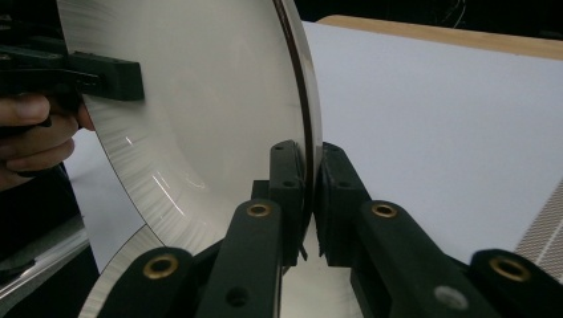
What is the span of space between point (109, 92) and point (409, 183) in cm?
23.2

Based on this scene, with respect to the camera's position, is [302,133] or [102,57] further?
[102,57]

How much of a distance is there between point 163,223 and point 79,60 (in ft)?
0.36

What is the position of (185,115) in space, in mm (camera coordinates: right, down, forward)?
(-55, -25, 167)

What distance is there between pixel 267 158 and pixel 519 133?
257 mm

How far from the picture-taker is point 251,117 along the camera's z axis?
0.418 ft

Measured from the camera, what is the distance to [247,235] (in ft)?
0.20

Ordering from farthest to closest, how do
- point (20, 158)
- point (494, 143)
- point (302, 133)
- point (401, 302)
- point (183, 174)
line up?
point (494, 143) → point (20, 158) → point (183, 174) → point (302, 133) → point (401, 302)

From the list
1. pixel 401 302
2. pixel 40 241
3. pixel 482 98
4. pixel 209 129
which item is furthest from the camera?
pixel 40 241

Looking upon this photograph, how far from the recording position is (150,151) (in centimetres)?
18.7

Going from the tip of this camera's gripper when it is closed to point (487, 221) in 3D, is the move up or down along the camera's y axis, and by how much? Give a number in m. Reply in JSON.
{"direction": "down", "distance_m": 0.039}

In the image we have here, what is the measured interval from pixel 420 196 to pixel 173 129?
193 millimetres

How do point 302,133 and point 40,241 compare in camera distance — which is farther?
point 40,241

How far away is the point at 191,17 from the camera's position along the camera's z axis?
12.9 cm

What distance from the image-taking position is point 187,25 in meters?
0.13

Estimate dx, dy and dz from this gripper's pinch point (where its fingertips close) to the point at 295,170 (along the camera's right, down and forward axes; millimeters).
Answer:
(-5, -3, -27)

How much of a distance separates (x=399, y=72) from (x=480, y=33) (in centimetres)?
17.7

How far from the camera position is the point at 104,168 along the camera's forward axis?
346mm

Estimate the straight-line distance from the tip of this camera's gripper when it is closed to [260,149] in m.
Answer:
0.03

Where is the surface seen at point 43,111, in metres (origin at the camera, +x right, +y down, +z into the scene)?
(-0.146, -0.029, 0.176)

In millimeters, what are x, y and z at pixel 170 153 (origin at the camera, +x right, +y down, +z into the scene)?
(-70, -4, 182)

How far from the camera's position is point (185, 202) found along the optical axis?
182 millimetres

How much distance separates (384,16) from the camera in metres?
1.45

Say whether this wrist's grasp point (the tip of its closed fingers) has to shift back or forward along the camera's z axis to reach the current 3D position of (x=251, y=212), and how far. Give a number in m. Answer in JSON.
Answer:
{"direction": "back", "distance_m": 0.042}

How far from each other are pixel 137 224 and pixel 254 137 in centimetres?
19.9

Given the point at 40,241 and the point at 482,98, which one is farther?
the point at 40,241

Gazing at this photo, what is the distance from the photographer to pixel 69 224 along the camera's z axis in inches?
56.33
